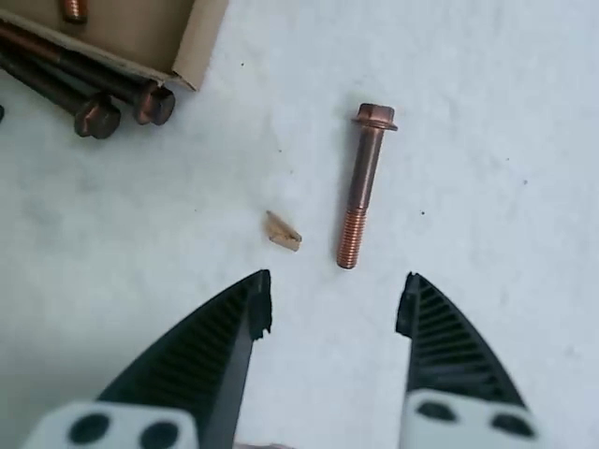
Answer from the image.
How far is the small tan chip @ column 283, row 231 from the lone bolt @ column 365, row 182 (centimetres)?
That's roughly 4.5 centimetres.
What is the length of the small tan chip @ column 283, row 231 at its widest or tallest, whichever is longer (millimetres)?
I'd say 21 millimetres.
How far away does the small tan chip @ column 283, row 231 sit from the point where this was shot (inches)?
Approximately 7.8 inches.
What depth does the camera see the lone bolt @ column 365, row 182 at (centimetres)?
Estimated at 18.8 centimetres.
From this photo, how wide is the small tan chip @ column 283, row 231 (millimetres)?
Roughly 11 millimetres.
